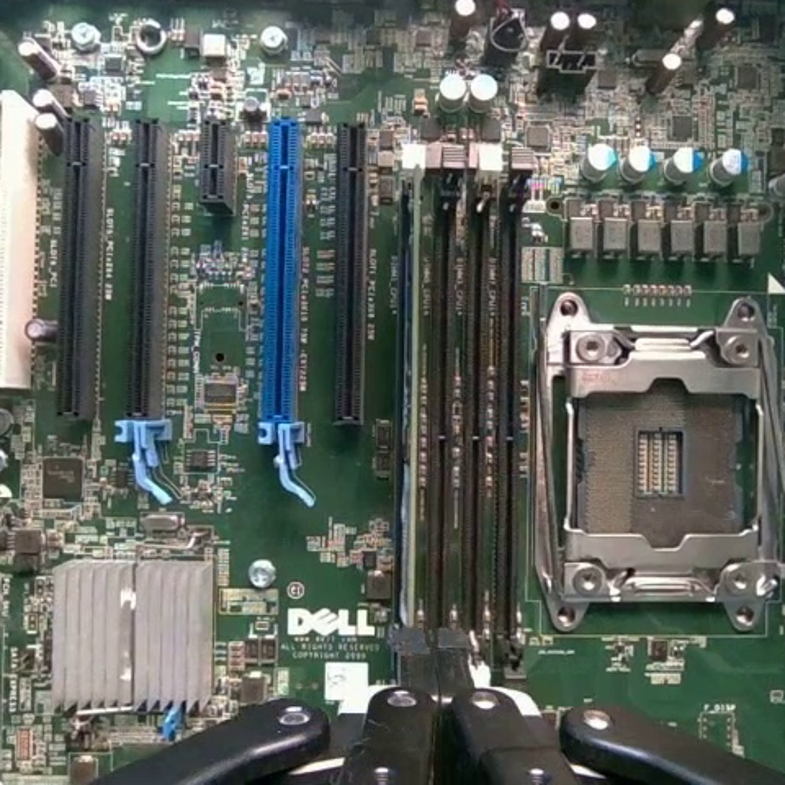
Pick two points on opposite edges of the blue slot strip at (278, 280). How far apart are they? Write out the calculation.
Actual size ≈ 10.8 cm
Edge pixels: (273, 122), (286, 490)
Size in the image = √((286 − 273)² + (490 − 122)²) = 368 px
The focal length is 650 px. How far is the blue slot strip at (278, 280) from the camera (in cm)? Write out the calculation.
Depth = focal length × actual size / size in the image = 650 × 10.8 / 368 = 19.1 cm
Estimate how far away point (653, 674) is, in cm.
19.9
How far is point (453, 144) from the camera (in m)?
0.201
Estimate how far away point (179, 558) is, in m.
0.197
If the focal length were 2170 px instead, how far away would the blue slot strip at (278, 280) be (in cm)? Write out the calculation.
Depth = focal length × actual size / size in the image = 2170 × 10.8 / 368 = 63.7 cm
